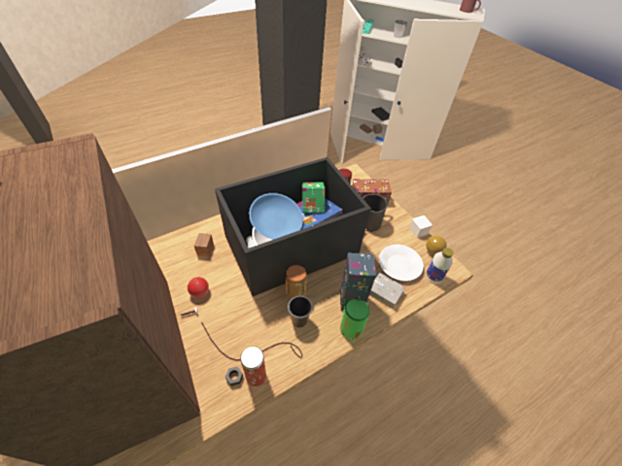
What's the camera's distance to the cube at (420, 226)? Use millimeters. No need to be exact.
1193 mm.
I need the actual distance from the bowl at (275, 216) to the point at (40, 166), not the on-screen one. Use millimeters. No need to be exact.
580 mm.
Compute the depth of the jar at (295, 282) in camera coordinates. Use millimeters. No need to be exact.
961 mm.
